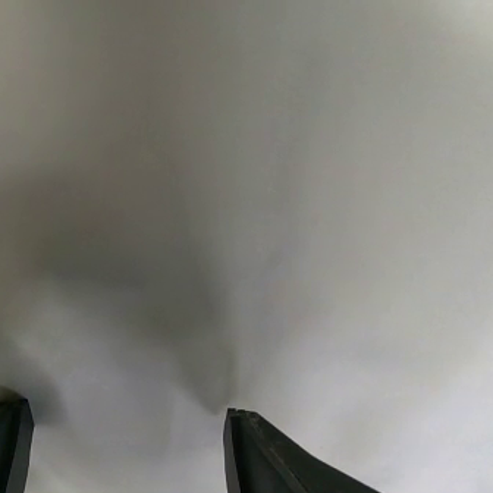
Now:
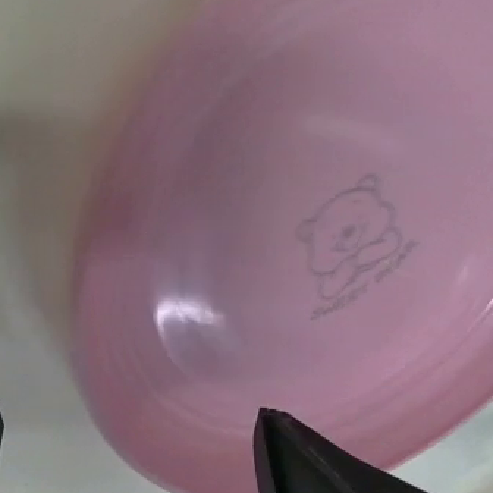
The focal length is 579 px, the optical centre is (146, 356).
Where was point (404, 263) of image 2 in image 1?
out of view
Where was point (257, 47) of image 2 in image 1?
out of view
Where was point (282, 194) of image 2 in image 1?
out of view
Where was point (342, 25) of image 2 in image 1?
out of view
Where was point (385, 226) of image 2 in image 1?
out of view
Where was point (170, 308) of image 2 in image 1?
out of view
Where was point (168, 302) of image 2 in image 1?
out of view
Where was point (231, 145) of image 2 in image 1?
out of view
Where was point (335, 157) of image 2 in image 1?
out of view
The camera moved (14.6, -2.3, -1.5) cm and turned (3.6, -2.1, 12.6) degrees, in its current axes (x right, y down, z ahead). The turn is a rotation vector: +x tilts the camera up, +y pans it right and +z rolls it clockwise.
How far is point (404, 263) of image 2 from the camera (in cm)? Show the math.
Match in image 1: out of view, so can't triangulate
Depth by eye ~ 20.7 cm
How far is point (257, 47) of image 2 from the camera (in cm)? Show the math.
Match in image 1: out of view, so can't triangulate
Depth by eye ~ 14.4 cm
